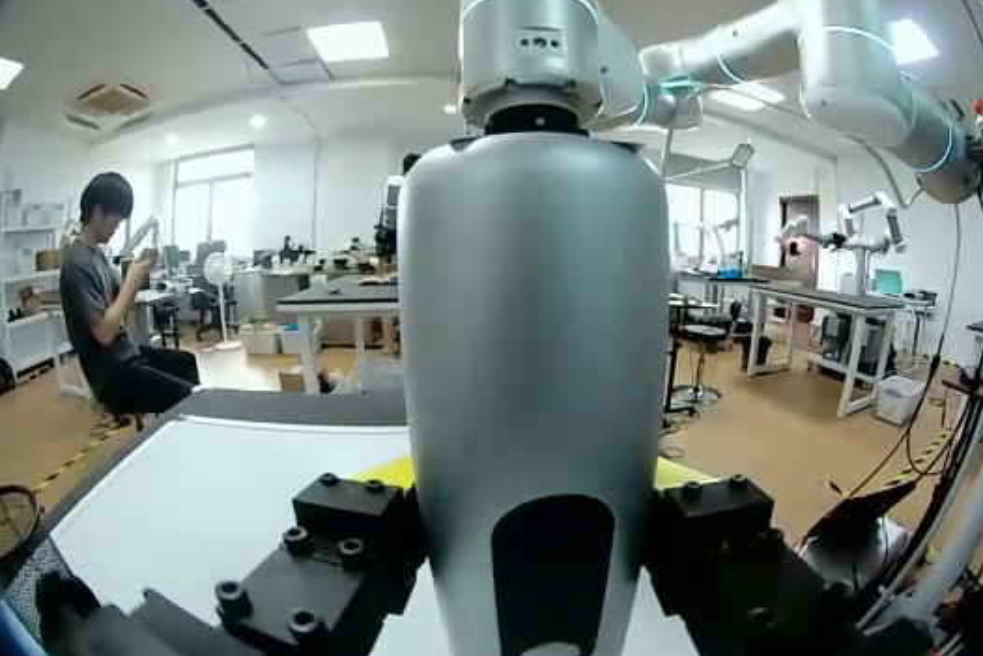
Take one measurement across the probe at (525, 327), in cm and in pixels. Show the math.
Physical size: about 5.4 cm
Endpoints: (402, 327), (668, 327)
Size in the image = 668 - 402 = 266 px
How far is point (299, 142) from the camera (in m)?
4.20
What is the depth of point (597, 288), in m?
0.07
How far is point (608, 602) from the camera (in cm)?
7.6
